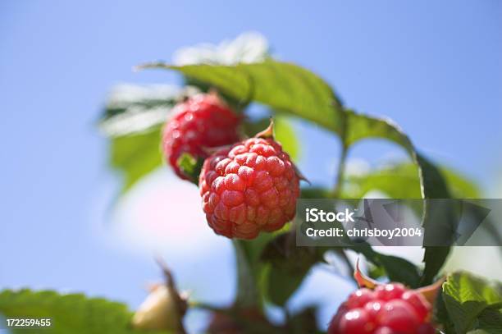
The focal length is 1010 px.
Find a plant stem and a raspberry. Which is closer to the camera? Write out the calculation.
Plant stem: at (340, 171), depth: about 20.9 cm
Raspberry: at (248, 189), depth: about 16.7 cm
Comparison: 16.7 < 20.9
Answer: raspberry
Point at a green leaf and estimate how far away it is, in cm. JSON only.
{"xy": [272, 88], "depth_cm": 21.3}
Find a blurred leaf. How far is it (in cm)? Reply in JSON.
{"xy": [139, 107], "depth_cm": 23.0}
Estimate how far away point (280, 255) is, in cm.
18.2
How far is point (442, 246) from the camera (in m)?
0.17
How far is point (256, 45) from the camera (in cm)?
24.5
